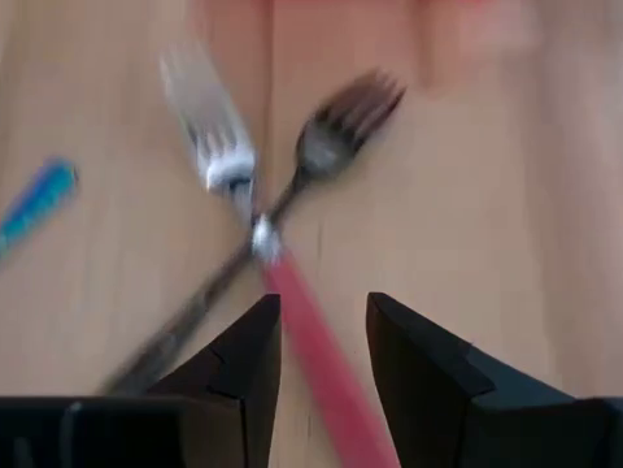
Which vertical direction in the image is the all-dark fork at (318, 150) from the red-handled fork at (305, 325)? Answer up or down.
up
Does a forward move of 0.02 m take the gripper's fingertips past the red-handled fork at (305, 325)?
no
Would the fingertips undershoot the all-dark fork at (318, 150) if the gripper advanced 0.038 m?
yes
